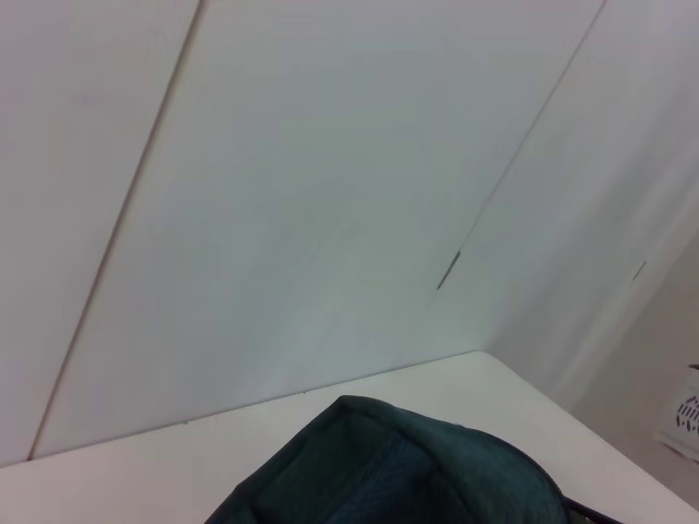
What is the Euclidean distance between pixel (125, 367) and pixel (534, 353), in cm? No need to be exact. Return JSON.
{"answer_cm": 83}
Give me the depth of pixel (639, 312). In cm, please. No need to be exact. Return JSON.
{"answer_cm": 163}
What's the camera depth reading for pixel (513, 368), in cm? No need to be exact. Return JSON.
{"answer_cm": 106}
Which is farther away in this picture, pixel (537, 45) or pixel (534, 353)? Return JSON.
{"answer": "pixel (534, 353)"}
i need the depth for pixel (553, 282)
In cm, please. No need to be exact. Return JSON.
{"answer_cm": 93}
